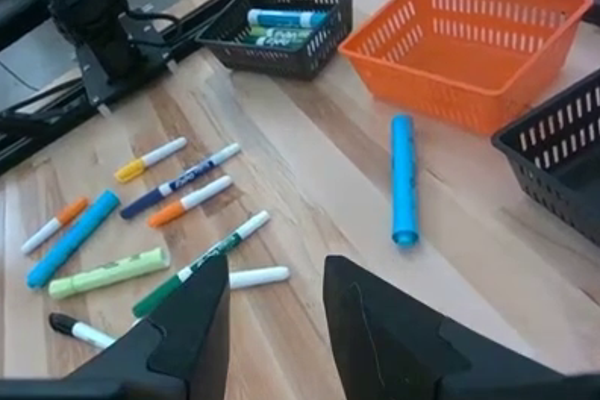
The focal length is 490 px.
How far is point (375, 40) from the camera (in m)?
0.44
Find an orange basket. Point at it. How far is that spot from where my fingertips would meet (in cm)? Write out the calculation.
Where the fingertips would meet: at (276, 271), depth ≈ 10.9 cm
Orange basket: at (458, 53), depth ≈ 44.0 cm
Ahead = object depth - fingertip depth = 44.0 - 10.9 = 33.1 cm
Right of the fingertips ≈ 19.6 cm
Down from the fingertips ≈ -13.9 cm
Total distance = √(ahead² + right² + down²) = √(33.1² + 19.6² + (-13.9)²) = 40.9 cm
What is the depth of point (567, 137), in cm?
31.8
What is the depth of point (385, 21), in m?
0.45
